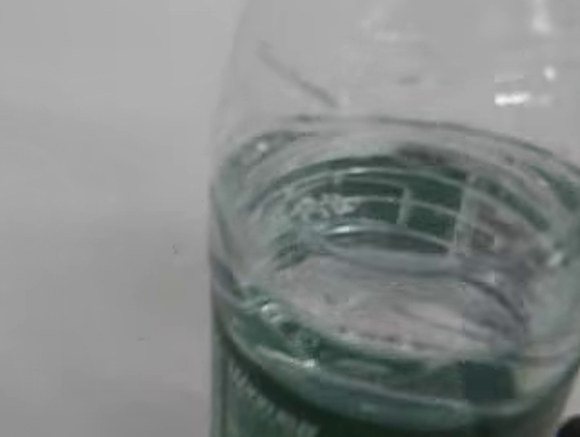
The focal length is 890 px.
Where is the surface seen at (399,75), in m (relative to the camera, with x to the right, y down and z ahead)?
(0.042, -0.055, 0.348)

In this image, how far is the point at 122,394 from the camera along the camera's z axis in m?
0.224

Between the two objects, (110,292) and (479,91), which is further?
(479,91)

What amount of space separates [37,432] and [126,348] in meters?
0.033

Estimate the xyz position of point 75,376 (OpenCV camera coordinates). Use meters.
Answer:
(-0.055, 0.041, 0.228)

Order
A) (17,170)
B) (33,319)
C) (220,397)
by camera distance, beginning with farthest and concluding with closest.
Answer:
(17,170) → (33,319) → (220,397)

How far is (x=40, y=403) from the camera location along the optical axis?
22.1cm

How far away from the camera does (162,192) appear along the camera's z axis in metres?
0.291

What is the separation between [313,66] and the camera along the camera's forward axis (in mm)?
355

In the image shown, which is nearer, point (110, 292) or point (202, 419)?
point (202, 419)

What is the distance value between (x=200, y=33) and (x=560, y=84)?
14.6 cm

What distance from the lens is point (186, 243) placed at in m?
0.272

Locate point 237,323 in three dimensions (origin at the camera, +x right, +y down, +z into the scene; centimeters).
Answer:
(-0.8, 1.5, 13.1)

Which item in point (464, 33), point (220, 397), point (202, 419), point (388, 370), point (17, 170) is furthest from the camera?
point (464, 33)

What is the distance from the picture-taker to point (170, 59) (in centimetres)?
36.0

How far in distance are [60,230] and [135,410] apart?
0.077m

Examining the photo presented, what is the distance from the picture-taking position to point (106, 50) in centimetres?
36.5

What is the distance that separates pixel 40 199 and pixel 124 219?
30 mm

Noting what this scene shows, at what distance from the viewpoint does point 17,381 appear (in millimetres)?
226

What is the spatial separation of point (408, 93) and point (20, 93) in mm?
146

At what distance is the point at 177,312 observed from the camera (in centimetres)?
24.8

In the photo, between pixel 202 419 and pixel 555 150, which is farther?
pixel 555 150

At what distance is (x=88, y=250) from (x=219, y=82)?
10.7 cm
